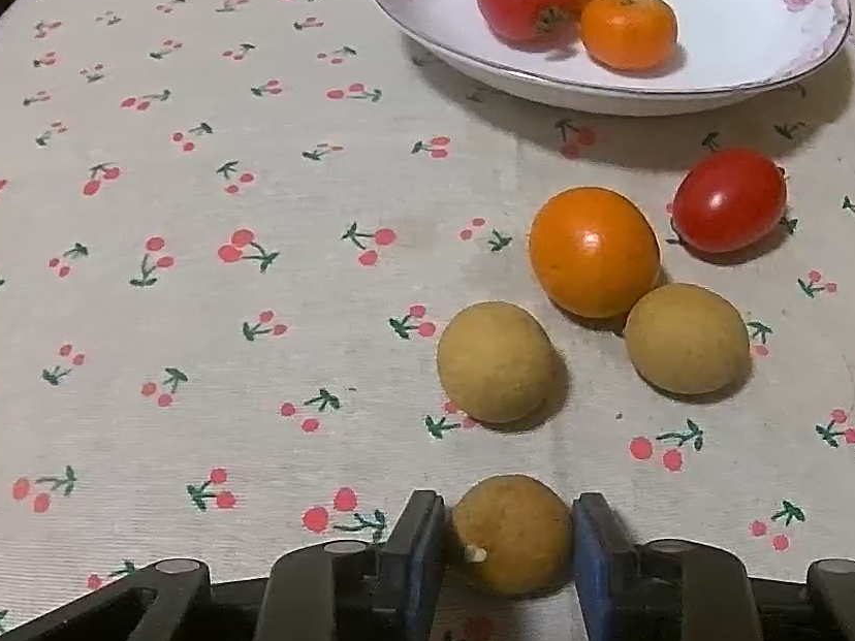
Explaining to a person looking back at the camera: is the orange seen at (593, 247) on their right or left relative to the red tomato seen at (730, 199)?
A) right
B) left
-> A)
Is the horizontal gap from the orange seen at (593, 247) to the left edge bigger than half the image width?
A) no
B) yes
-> B)
